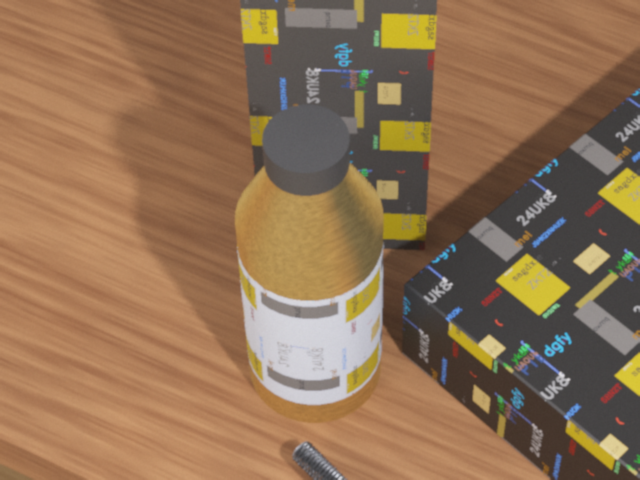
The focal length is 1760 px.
The straight-line distance between the bottle seen at 311,270 and the spot at 545,158 is 20 cm.
The straight-line distance between the spot at 494,229 and the spot at 254,278 is 11 cm.
The straight-line distance between the spot at 78,263 and the spot at 397,112 is 16 cm.
